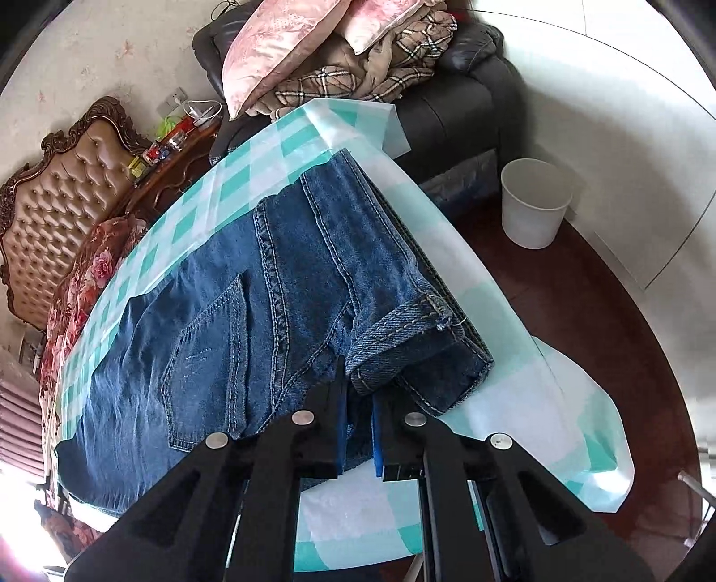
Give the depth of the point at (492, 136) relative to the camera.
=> about 24 inches
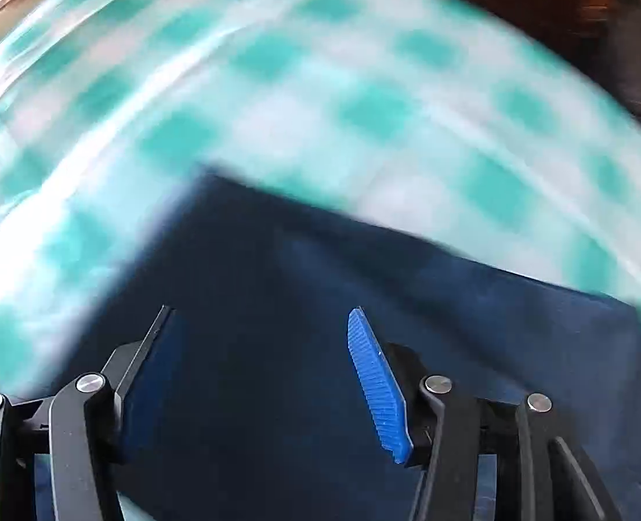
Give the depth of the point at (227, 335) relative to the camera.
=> about 8 inches
